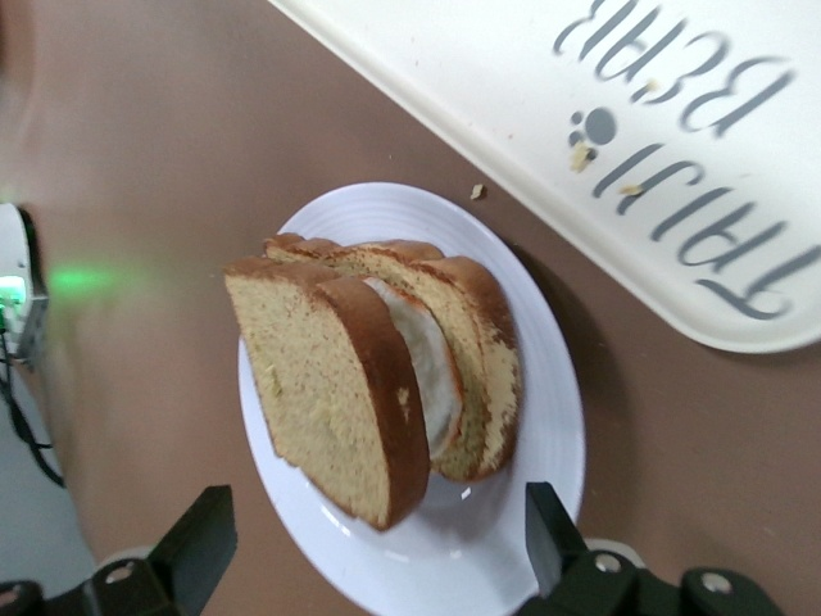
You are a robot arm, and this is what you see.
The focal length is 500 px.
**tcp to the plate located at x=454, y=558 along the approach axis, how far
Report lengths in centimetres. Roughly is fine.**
approx. 6 cm

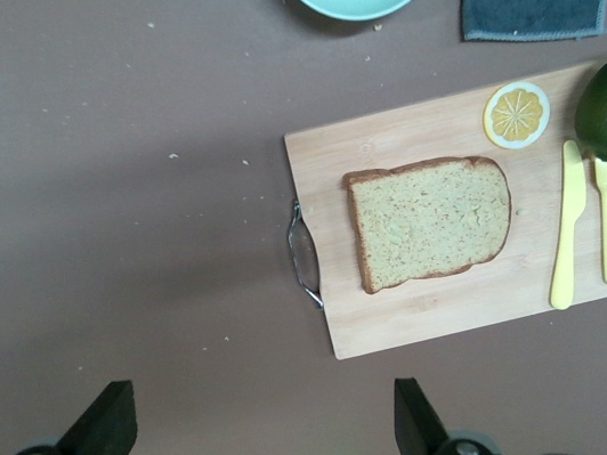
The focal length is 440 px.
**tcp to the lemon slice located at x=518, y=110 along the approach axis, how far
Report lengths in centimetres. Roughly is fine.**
approx. 24 cm

